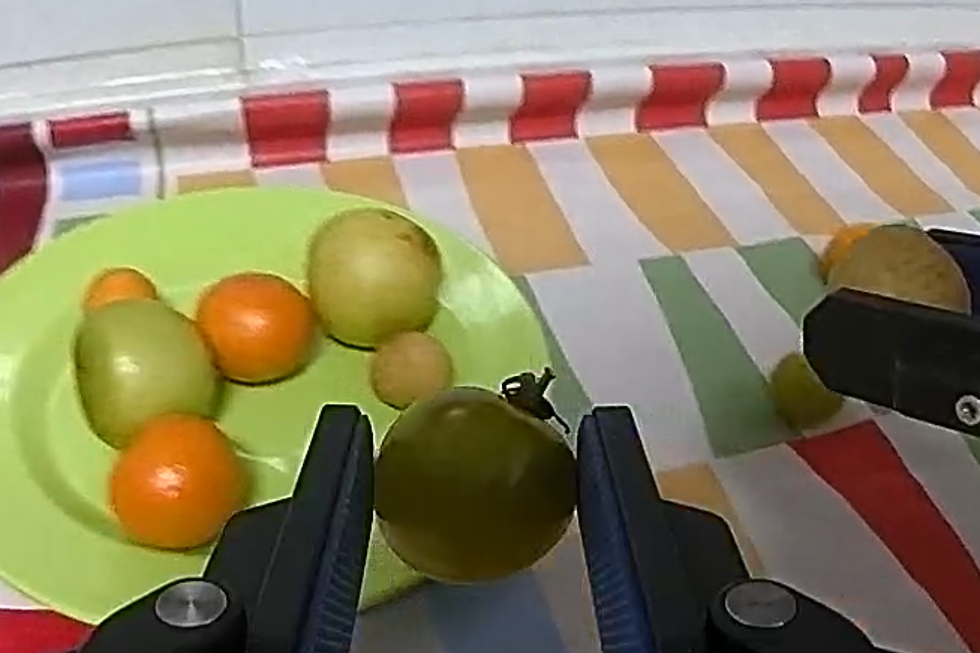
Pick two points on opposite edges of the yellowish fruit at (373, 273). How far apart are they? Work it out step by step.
Real size ≈ 4.7 cm
Edge pixels: (311, 296), (438, 251)
Size in pixels = √((438 - 311)² + (296 - 251)²) = 135 px
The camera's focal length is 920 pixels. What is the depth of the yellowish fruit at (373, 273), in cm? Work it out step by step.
Depth = focal length · real size / size in pixels = 920 · 4.7 / 135 = 32.0 cm
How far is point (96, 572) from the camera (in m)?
0.231
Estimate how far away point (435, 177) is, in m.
0.451
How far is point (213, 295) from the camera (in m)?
0.307
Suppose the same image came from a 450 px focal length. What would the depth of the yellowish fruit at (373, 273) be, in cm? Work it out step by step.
Depth = focal length · real size / size in pixels = 450 · 4.7 / 135 = 15.7 cm
